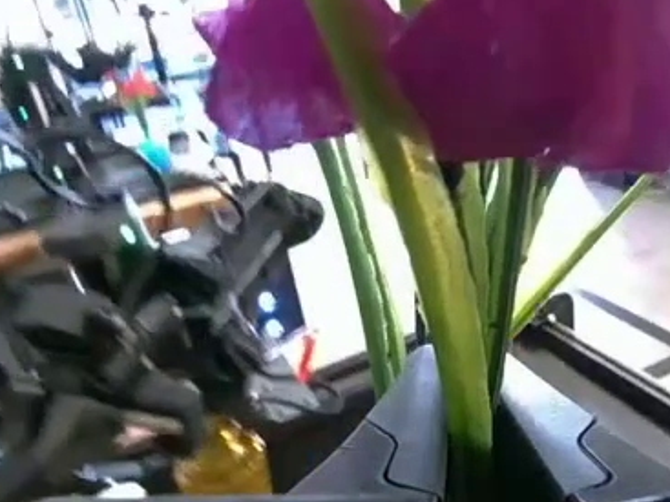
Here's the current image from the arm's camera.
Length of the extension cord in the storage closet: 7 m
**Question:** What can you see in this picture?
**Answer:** Purple flowers with green stems stand close to the camera between gray gripper fingers, with a blurry clutter of dark equipment and cables on the left and a bright background.

**Question:** If I'm looking through this camera, how far away is point 552,404? (in inches)
**Answer:** 3.0 inches

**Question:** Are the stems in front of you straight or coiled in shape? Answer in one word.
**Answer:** Straight

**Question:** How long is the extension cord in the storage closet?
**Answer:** The extension cord in the storage closet is 7 m long.

**Question:** How far does the camera sit from the blossoms at pixel 565,44? (in inches)
**Answer:** 2.8 inches

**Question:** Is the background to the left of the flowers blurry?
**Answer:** Yes, it is blurry.

**Question:** need distance the blossoms at pixel 565,44 to point 335,460
(in inches)
**Answer:** 2.2 inches

